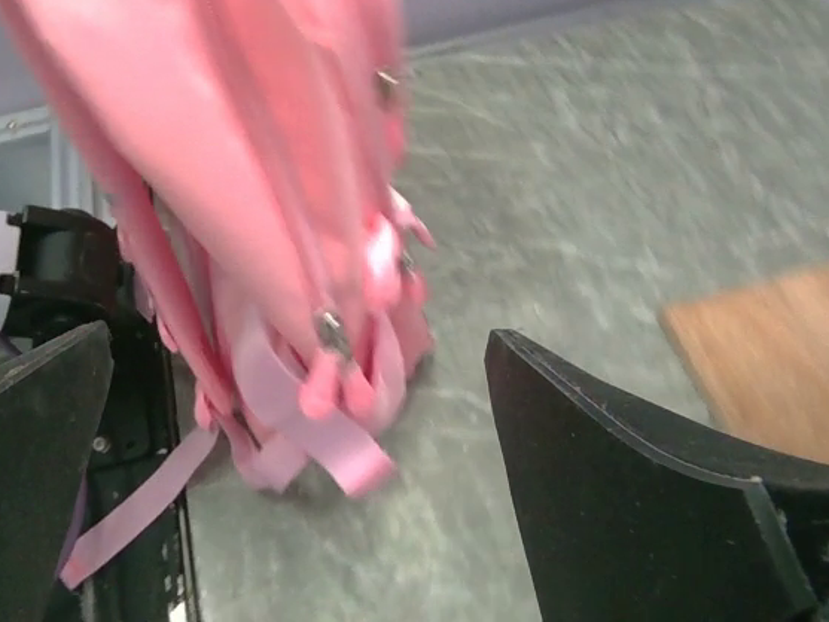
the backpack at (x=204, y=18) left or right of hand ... left
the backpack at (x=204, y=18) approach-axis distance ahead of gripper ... 10.9 centimeters
